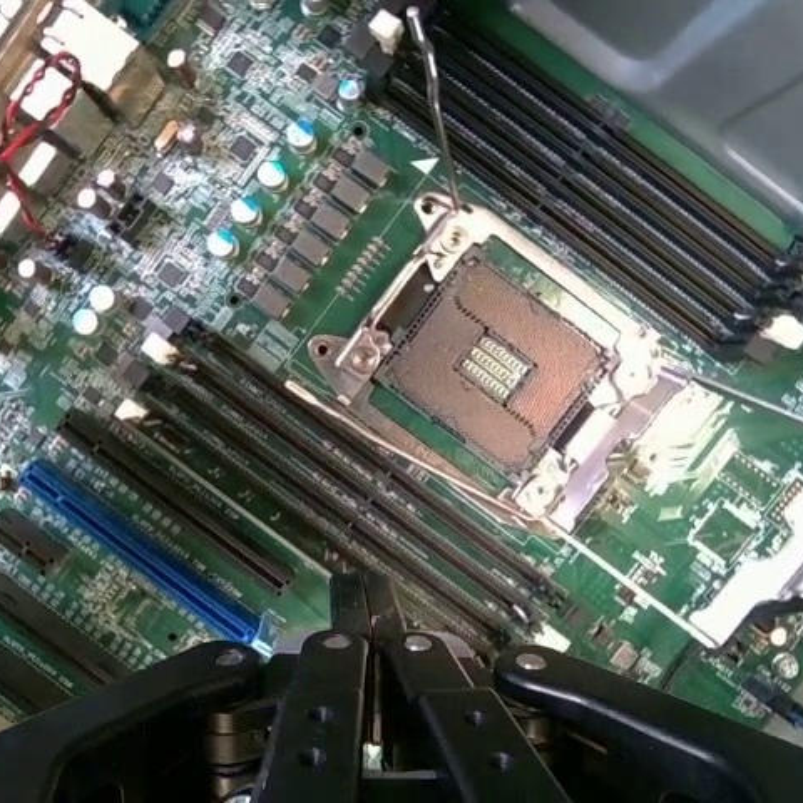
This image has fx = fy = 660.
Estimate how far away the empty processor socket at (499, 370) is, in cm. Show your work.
Actual size ≈ 5.7 cm
Endpoints: (424, 313), (568, 422)
Size in pixels = √((568 − 424)² + (422 − 313)²) = 181 px
Depth = focal length × actual size ÷ size in pixels = 660 × 5.7 ÷ 181 = 20.8 cm
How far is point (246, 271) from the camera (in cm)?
21.2
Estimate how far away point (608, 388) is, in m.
0.207
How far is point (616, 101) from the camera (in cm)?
20.4
